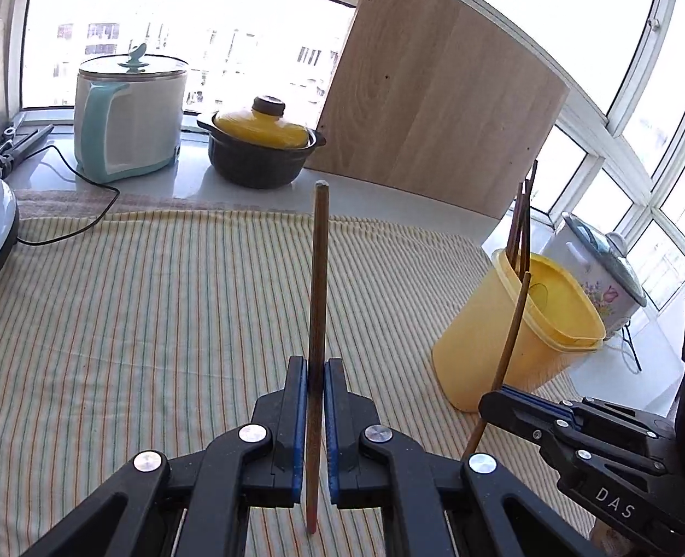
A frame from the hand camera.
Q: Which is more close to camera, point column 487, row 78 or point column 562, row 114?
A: point column 487, row 78
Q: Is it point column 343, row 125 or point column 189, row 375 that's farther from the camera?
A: point column 343, row 125
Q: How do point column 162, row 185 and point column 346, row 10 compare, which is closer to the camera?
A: point column 162, row 185
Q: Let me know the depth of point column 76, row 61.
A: 37.0 centimetres
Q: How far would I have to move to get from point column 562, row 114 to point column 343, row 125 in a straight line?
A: 62.8 centimetres
